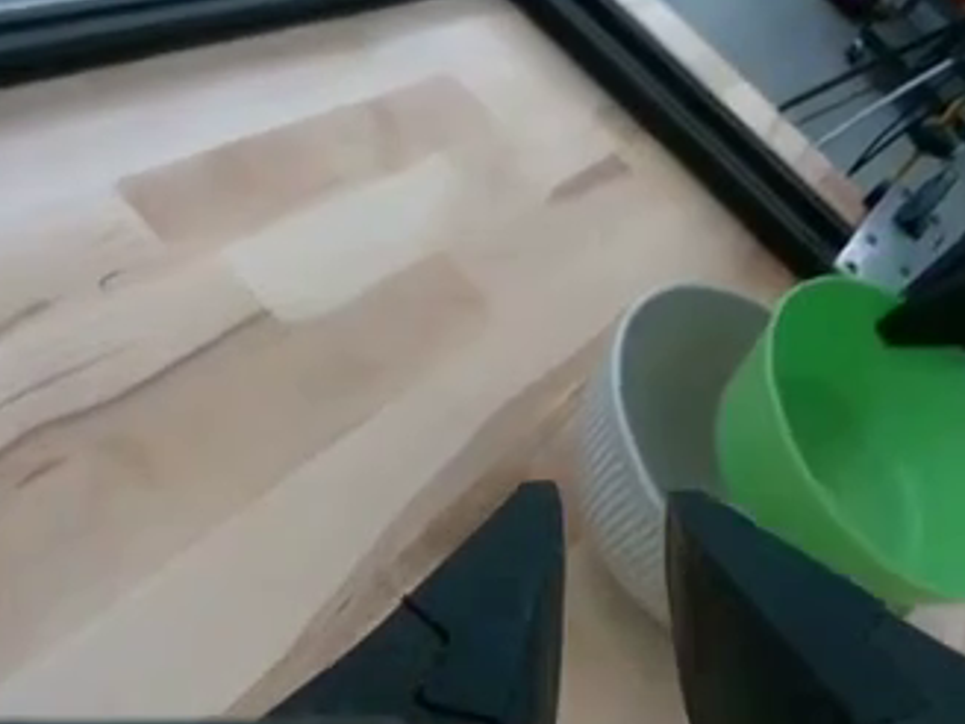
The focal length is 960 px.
Query: Were the green bowl at (x=878, y=469) exchanged with an item placed at the very middle of the picture, in which direction, left or right, would the green bowl at (x=878, y=469) be carried?
A: left B: right
Result: A: left
Query: Of the left or right border of the picture, which does the white bowl at (x=686, y=334) sit nearer to?
A: left B: right
Result: B: right
Query: To tow the green bowl at (x=878, y=469) further from the centre of the photo, which side of it should the rope be tied to, right or left?
A: right B: left
Result: A: right
Query: If this photo were placed immediately to the right of another photo, would the white bowl at (x=686, y=334) be closer to the join than to this photo's outer edge?
A: no B: yes
Result: A: no
